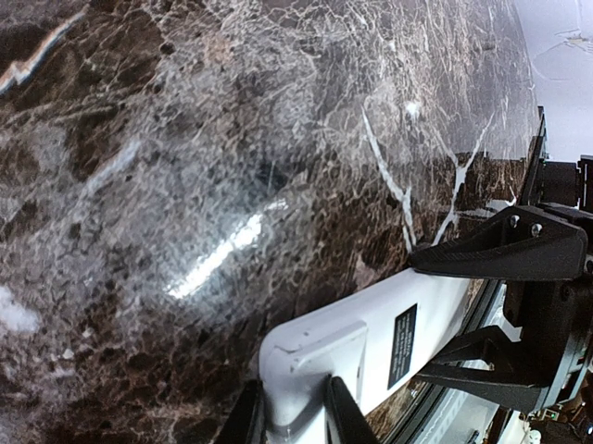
Must the jaws be moved left so they line up with the black label? Nope.
Ignoring left-right and up-down, how far ahead of the fingers along the approach axis is the black label? 2.6 cm.
Find how much the black label is above or below the end effector axis, per the wrist camera. Up by 0.2 cm.
